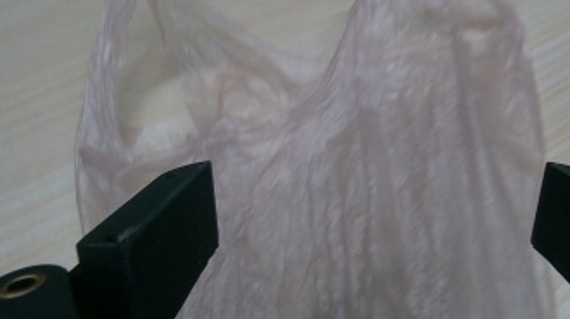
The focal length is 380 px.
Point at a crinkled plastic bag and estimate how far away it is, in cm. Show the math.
Pixel: (373, 149)
Opposite edges: (76, 153), (543, 153)
Apparent span = 543 − 76 = 467 px
True span ≈ 21.6 cm
Depth = focal length × true span ÷ apparent span = 380 × 21.6 ÷ 467 = 17.6 cm
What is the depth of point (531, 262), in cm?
15.0
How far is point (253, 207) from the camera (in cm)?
16.1
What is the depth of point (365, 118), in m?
0.181
